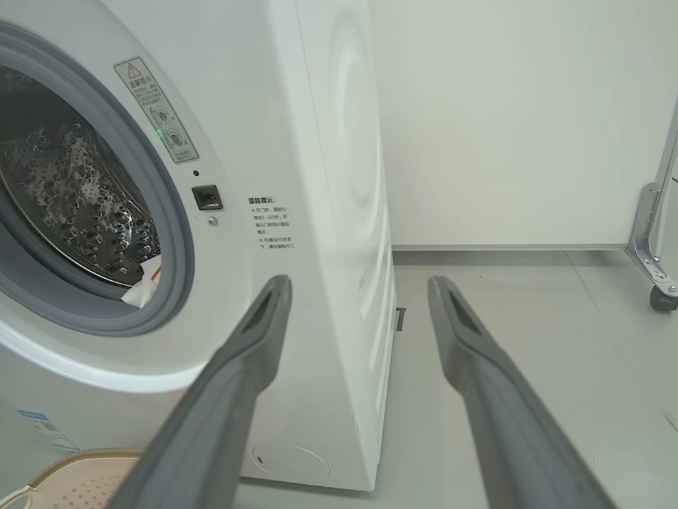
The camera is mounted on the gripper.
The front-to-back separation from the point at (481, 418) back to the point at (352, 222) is 34.2 cm.
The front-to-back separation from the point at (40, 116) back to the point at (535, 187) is 30.4 cm.
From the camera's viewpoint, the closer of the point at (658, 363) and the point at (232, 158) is the point at (232, 158).
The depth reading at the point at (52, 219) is 61.9 cm.
